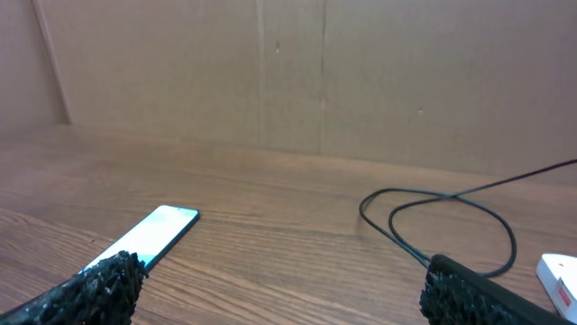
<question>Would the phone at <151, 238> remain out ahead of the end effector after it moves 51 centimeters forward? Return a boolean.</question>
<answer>false</answer>
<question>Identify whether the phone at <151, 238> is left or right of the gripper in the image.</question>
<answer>left</answer>
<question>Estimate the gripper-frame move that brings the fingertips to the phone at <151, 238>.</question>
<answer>left 18.5 centimeters, down 18.9 centimeters and forward 24.3 centimeters</answer>
